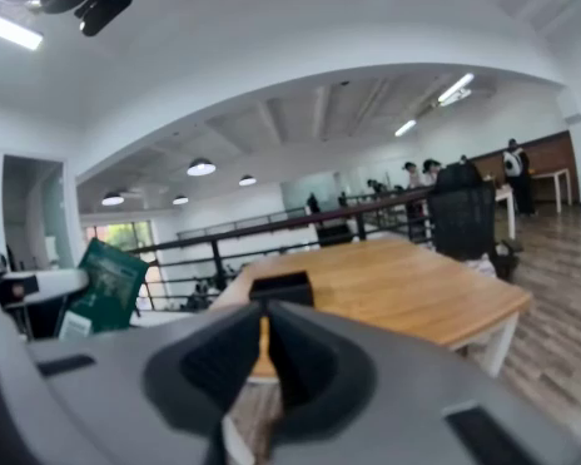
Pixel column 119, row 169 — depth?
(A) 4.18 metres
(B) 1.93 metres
(A) 4.18 metres
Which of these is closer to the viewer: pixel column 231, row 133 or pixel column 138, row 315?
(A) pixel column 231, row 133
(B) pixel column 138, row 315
(B) pixel column 138, row 315
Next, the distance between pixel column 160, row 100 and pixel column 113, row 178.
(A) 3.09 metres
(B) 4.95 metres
(B) 4.95 metres
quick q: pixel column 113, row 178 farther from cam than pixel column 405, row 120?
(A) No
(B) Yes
(A) No
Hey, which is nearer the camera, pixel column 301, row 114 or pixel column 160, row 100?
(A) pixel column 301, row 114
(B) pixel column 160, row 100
(B) pixel column 160, row 100
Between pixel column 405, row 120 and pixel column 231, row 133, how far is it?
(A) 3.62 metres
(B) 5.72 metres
(B) 5.72 metres
